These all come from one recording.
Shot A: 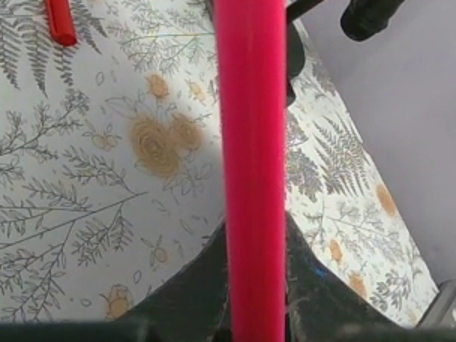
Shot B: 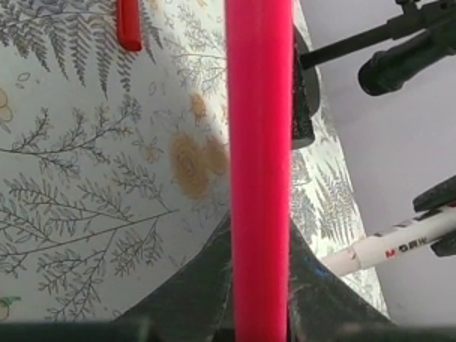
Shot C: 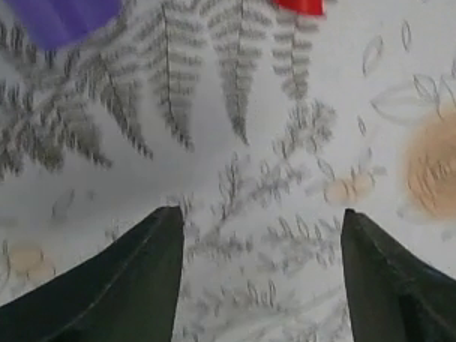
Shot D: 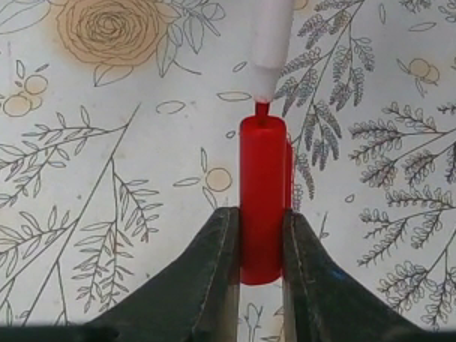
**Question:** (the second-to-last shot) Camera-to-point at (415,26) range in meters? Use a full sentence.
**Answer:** The point at (415,26) lies at roughly 0.189 meters from the camera.

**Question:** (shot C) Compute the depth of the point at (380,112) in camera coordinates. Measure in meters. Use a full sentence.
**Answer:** Measured from the camera, the point at (380,112) is 0.198 meters away.

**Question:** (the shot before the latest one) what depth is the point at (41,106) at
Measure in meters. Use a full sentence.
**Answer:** The point at (41,106) appears at a camera distance of 0.172 meters.

